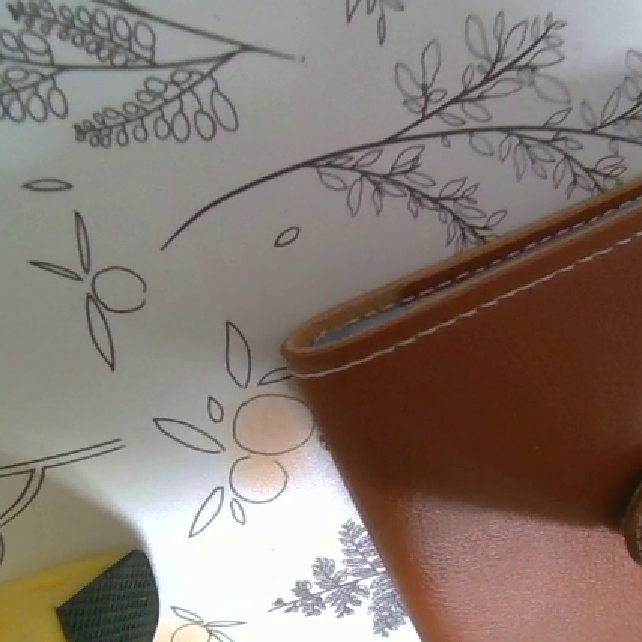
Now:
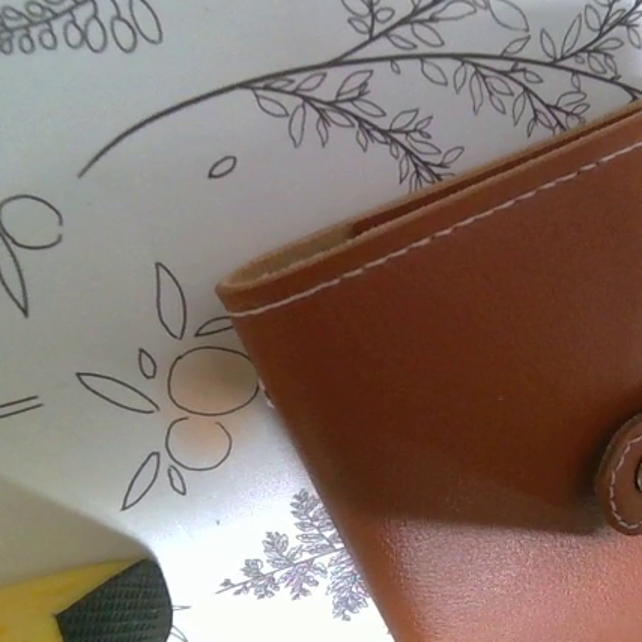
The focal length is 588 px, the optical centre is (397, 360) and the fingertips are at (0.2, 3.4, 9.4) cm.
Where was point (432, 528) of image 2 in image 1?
[468, 562]
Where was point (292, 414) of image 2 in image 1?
[343, 459]
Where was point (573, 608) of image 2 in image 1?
[599, 634]
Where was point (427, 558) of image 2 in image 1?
[464, 588]
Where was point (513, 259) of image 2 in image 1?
[552, 325]
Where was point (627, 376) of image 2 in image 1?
out of view
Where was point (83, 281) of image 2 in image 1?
[162, 339]
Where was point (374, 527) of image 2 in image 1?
[413, 556]
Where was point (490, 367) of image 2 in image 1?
[528, 421]
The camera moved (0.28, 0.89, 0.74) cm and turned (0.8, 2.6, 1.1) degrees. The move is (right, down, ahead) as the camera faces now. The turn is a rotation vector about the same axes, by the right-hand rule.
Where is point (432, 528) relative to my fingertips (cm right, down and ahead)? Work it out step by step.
Match in image 1: (468, 562)
Lens distortion: small
With the camera's turn undone = (468, 562) rotated by (-0.8, -2.6, -1.1) degrees = (445, 569)
Parallax in y = 569 − 528 = 41 px
Pixels from centre = 569 − 360 = 209 px
Depth = (focal length × move down − pixels from centre × move ahead) ÷ parallax = (588 × 0.89 − 209 × 0.74) ÷ 41 = (523.32 − 154.66) ÷ 41 = 368.66 ÷ 41 = 9.0 cm
Right of the camera = (x − centre x) × depth ÷ focal length = (432 − 397) × 9.0 ÷ 588 = 0.5 cm
Down from the camera = (y − centre y) × depth ÷ focal length = (528 − 360) × 9.0 ÷ 588 = 2.6 cm
Offset = (right, down, depth) − fingertips = (0.5, 2.6, 9.0) − (0.2, 3.4, 9.4) = (0.3, -0.8, -0.4) cm
Would the fingertips close on that exact spot? yes
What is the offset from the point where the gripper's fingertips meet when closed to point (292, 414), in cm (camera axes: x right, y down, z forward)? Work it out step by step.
Match in image 1: (343, 459)
Lens distortion: small
With the camera's turn undone = (343, 459) rotated by (-0.8, -2.6, -1.1) degrees = (318, 469)
Parallax in y = 469 − 414 = 55 px
Pixels from centre = 469 − 360 = 109 px
Depth = (focal length × move down − pixels from centre × move ahead) ÷ parallax = (588 × 0.89 − 109 × 0.74) ÷ 55 = (523.32 − 80.66) ÷ 55 = 442.66 ÷ 55 = 8.0 cm
Right of the camera = (x − centre x) × depth ÷ focal length = (292 − 397) × 8.0 ÷ 588 = -1.4 cm
Down from the camera = (y − centre y) × depth ÷ focal length = (414 − 360) × 8.0 ÷ 588 = 0.7 cm
Offset = (right, down, depth) − fingertips = (-1.4, 0.7, 8.0) − (0.2, 3.4, 9.4) = (-1.6, -2.7, -1.4) cm
Would the fingertips close on that exact spot? no
